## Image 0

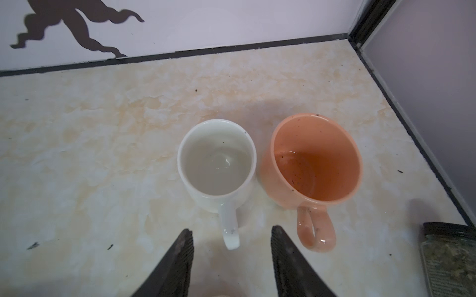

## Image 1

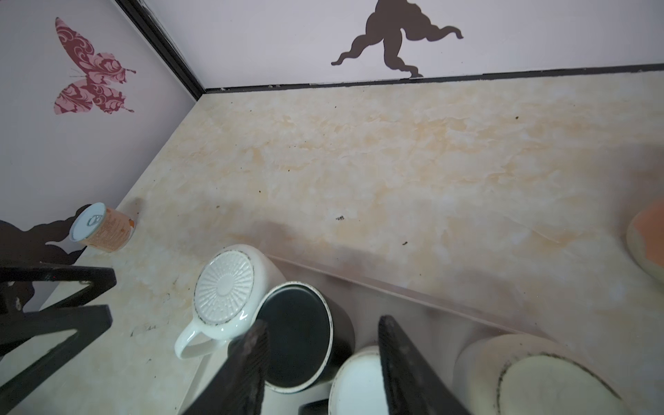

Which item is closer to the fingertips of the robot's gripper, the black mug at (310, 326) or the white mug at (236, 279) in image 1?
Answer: The black mug
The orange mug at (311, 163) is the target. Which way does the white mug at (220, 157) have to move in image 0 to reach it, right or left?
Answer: Right
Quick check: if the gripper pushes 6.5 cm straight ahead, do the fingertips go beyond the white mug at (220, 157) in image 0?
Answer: No
